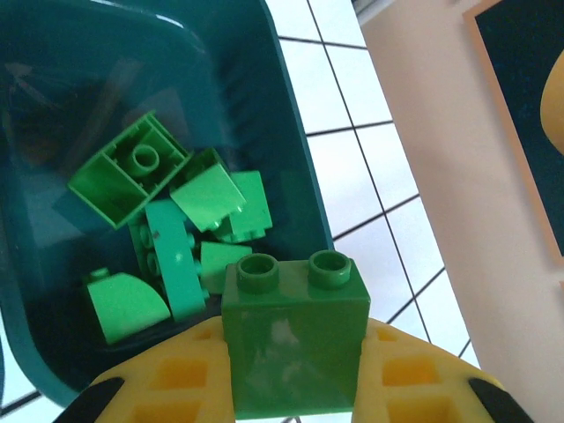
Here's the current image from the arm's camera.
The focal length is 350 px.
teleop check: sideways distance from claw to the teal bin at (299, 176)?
Right 10 mm
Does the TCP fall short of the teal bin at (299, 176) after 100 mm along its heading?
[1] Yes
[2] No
[1]
